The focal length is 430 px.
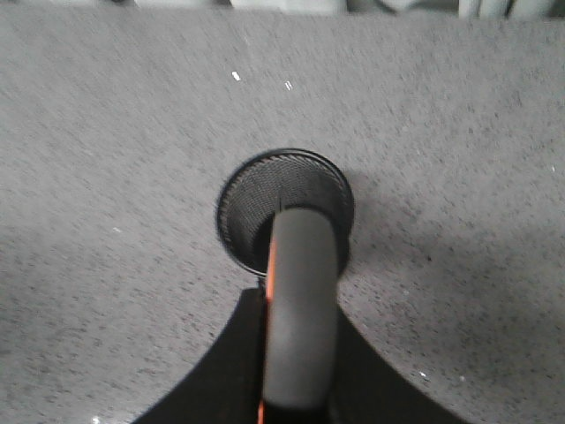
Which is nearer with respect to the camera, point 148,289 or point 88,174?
point 148,289

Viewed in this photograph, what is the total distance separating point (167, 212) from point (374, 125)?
0.205 metres

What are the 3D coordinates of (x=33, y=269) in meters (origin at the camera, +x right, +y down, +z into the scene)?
(-0.225, 0.060, 0.390)

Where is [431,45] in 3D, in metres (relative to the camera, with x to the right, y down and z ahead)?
(0.141, -0.152, 0.422)

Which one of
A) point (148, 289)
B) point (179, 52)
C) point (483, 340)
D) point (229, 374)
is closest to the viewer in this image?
point (229, 374)

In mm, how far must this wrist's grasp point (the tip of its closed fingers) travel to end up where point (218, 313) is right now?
248

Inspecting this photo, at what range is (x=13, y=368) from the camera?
358 millimetres

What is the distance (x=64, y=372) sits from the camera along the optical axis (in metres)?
0.350

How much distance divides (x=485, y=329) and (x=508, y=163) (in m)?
0.139

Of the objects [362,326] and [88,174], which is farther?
[88,174]

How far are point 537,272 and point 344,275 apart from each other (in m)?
0.143

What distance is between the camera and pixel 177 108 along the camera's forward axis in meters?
0.438

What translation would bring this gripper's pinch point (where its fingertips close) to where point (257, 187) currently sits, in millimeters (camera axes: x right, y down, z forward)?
(-22, -43, 200)

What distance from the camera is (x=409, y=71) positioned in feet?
1.359

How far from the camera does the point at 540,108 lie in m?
0.379

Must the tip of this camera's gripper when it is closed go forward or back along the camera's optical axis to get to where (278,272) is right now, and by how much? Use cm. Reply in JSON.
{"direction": "back", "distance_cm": 3.7}

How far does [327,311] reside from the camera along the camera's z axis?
0.075m

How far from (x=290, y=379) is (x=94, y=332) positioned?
0.339m

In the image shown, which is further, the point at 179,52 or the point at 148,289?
the point at 179,52

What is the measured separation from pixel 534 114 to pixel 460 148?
0.233ft

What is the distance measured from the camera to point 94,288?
375mm

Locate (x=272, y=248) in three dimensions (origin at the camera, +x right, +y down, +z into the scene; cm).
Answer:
(-0.3, 1.0, 9.3)

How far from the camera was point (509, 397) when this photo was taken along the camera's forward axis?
0.985 feet

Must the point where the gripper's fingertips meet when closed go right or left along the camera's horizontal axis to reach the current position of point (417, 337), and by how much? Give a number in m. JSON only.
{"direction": "right", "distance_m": 0.097}

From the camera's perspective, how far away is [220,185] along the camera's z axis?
0.396 m

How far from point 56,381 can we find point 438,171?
0.357 m

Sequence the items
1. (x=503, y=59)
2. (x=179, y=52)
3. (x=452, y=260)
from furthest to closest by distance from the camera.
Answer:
(x=179, y=52), (x=503, y=59), (x=452, y=260)
